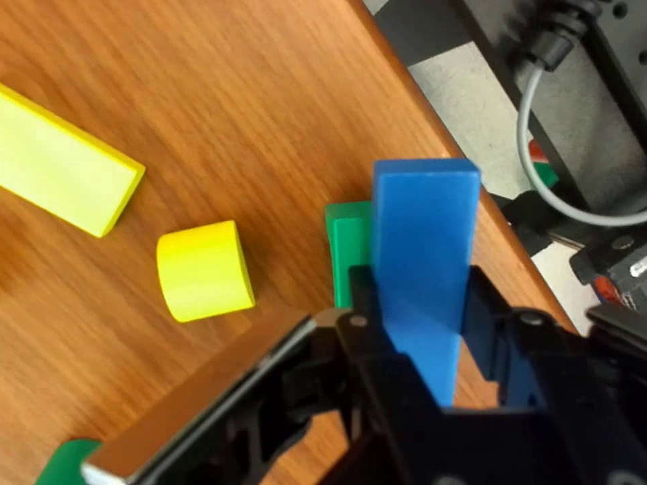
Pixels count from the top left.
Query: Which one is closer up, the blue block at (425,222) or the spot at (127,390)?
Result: The blue block at (425,222).
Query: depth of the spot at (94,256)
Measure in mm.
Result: 210 mm.
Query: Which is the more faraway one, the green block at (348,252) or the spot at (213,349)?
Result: The spot at (213,349).
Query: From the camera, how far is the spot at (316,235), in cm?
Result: 21 cm.
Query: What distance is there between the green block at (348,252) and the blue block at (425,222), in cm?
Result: 3 cm.
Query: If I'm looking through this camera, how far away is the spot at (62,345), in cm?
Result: 22 cm.
